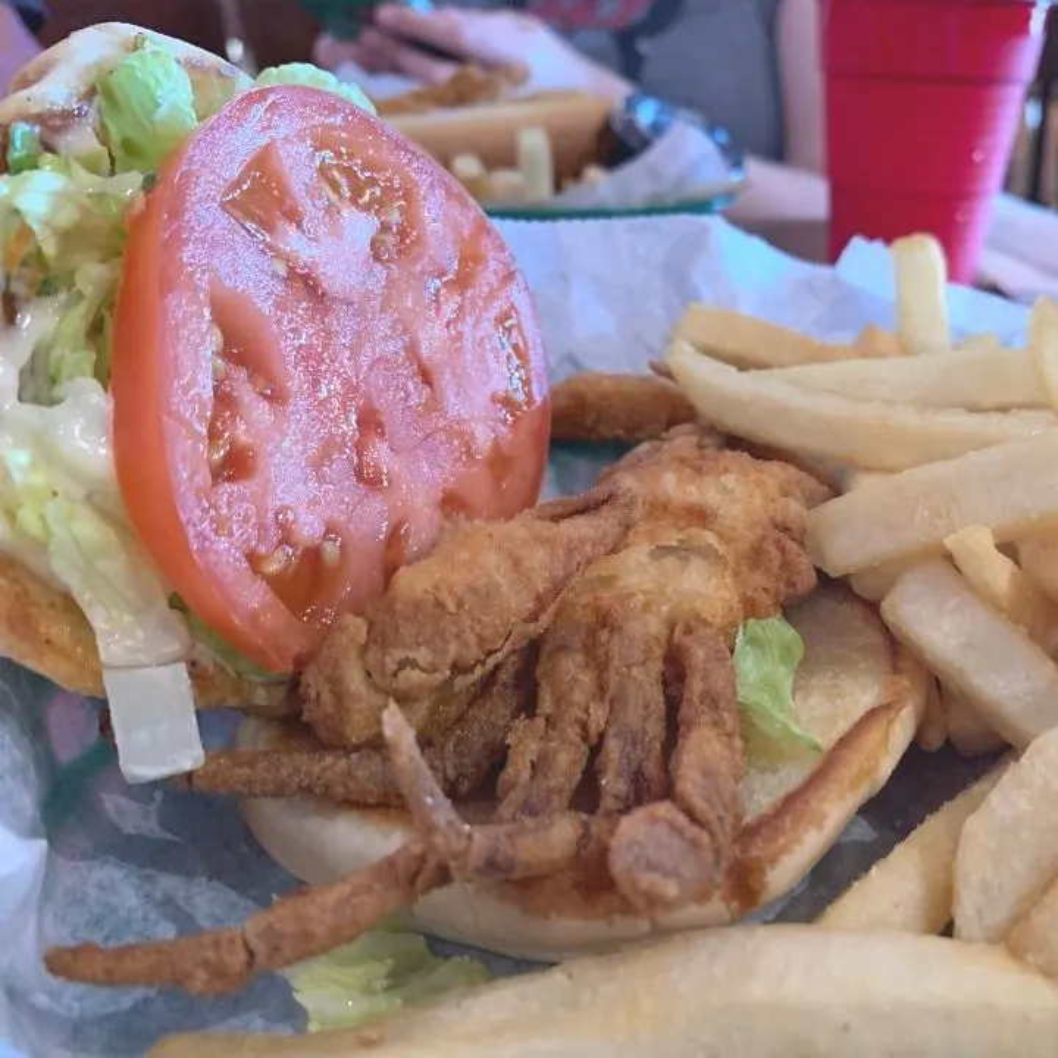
- Where along the depth axis is the french fry seen at column 838, row 418, counting from the camera?
- 349 millimetres
- Compared with the spot at column 681, row 288, is the spot at column 315, row 404 farther from the camera? (Y/N)
- N
- The shredded lettuce seen at column 376, row 979 from the spot at column 681, row 288, distance?
- 237 millimetres
- Say whether the shredded lettuce seen at column 376, row 979 is located less than 200 millimetres from the camera that shot this. (Y/N)
- N
- Say how far the french fry seen at column 838, row 418 is from the white bun seen at column 775, row 791.
- 76 millimetres
- Let me know the depth of the sliced tomato.
- 323 millimetres
- Along the viewing direction, how far away is the white bun seen at column 775, row 791?
- 311 millimetres
